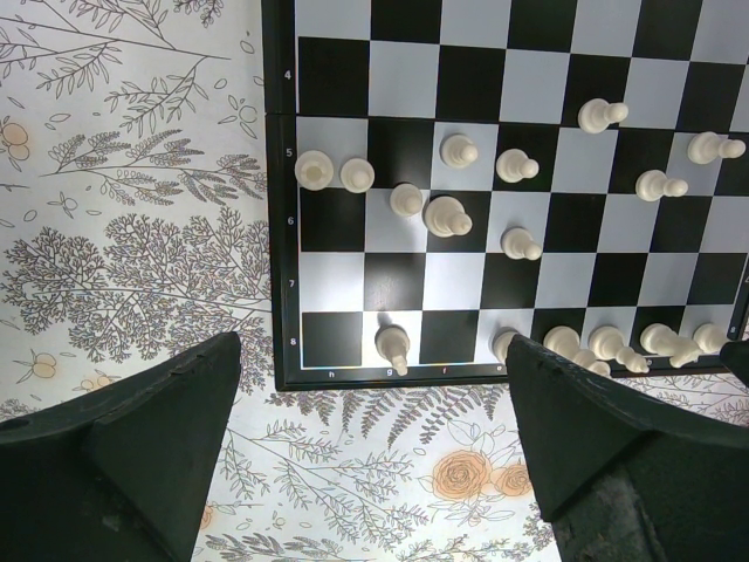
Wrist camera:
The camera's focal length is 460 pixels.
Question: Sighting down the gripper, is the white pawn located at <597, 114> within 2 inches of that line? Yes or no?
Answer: No

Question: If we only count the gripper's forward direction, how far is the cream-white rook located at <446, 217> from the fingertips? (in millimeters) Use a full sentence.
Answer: Projected onto the approach axis, the distance from the fingertips to the cream-white rook located at <446, 217> comes to 78 millimeters.

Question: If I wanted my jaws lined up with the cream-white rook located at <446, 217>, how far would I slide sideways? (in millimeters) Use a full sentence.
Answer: Taken left-right from the claw, the cream-white rook located at <446, 217> is located 34 millimeters right.

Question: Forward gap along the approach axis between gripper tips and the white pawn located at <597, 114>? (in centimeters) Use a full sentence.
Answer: The forward distance from the fingertips along the tool axis to the white pawn located at <597, 114> is 11.9 centimeters.

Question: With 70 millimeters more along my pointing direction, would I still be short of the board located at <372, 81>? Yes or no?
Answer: Yes

